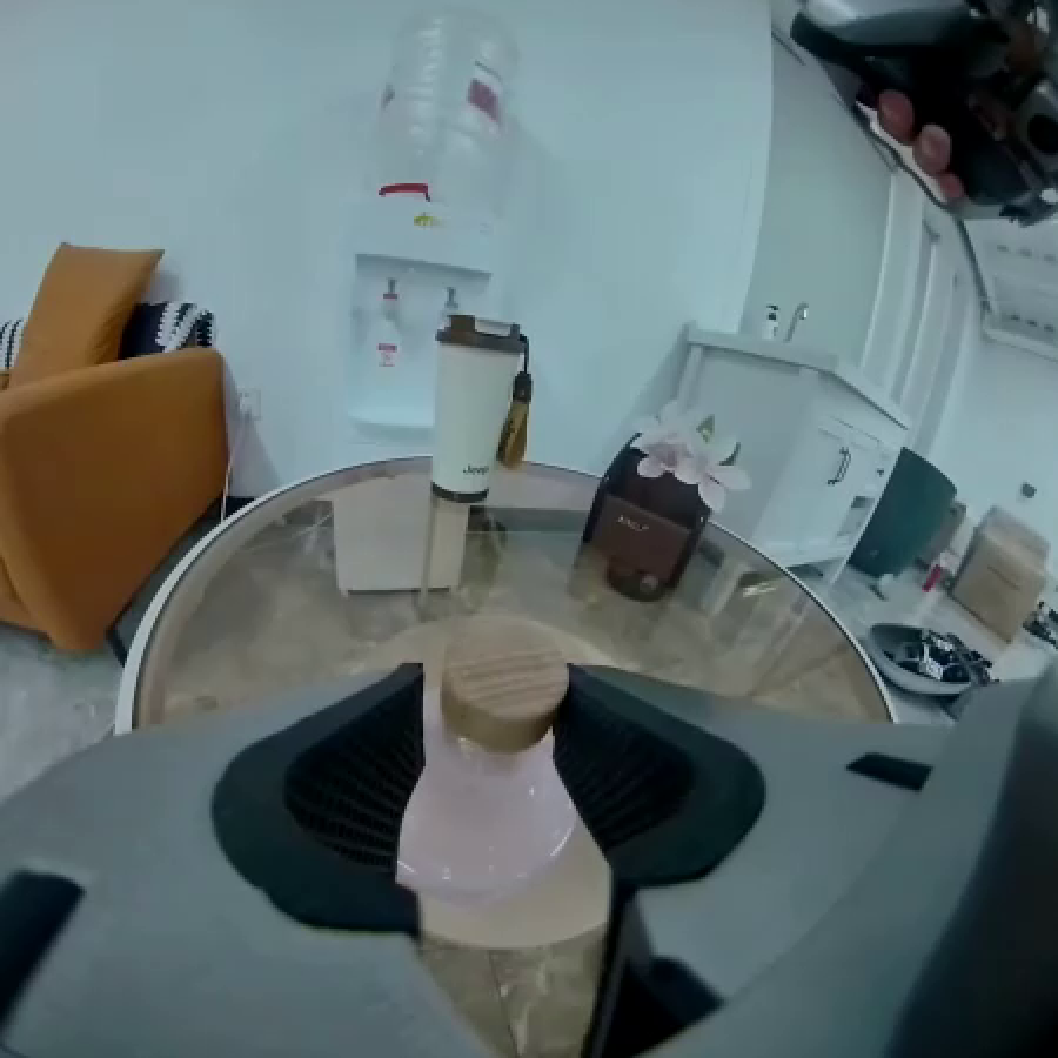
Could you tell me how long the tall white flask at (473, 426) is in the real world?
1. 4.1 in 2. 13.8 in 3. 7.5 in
3. 7.5 in
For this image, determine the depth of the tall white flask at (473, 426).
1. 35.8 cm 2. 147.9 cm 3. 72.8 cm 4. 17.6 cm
1. 35.8 cm
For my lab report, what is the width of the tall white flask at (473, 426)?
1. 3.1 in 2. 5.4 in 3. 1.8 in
1. 3.1 in
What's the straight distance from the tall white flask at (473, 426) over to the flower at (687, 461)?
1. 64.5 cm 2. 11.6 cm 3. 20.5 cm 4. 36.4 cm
3. 20.5 cm
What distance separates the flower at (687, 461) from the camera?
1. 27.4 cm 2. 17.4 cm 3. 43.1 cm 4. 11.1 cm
1. 27.4 cm
